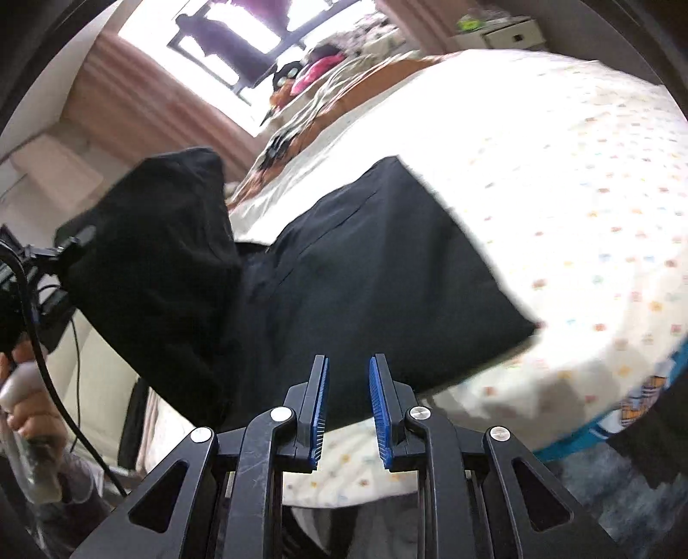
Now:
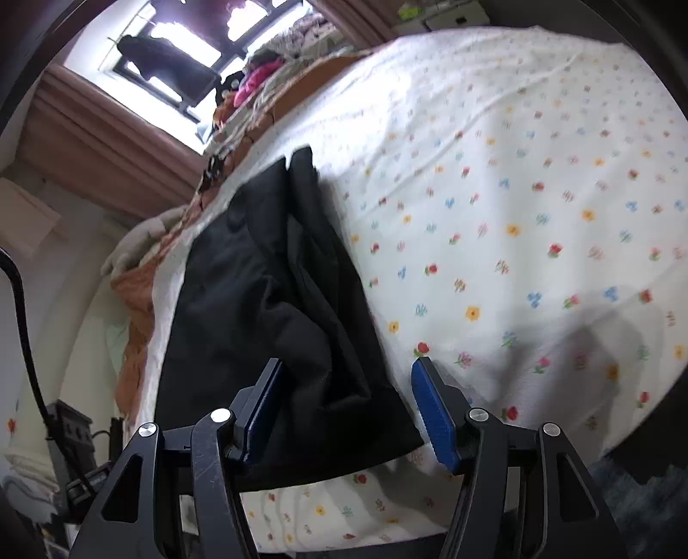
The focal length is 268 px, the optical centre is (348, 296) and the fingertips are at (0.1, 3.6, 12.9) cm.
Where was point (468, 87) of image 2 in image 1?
[547, 111]
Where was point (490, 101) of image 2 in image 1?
[566, 126]
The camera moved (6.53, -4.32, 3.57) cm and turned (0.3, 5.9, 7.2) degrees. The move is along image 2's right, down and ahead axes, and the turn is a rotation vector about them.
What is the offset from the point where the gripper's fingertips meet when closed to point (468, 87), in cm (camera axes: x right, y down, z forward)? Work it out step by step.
In image 1: (547, 111)
Lens distortion: too large to triangulate
Estimated depth ≈ 15.5 cm
Right of the camera ≈ 10.1 cm
Down from the camera ≈ -17.5 cm
Offset = (right, down, depth) − fingertips = (10.1, -17.5, 15.5) − (0.1, 3.6, 12.9) = (10.0, -21.1, 2.6) cm
Between the fingers? no
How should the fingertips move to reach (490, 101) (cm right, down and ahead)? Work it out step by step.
In image 1: (566, 126)
Lens distortion: too large to triangulate
Estimated depth ≈ 13.5 cm
Right of the camera ≈ 10.4 cm
Down from the camera ≈ -14.3 cm
Offset = (right, down, depth) − fingertips = (10.4, -14.3, 13.5) − (0.1, 3.6, 12.9) = (10.3, -17.9, 0.6) cm
Between the fingers? no
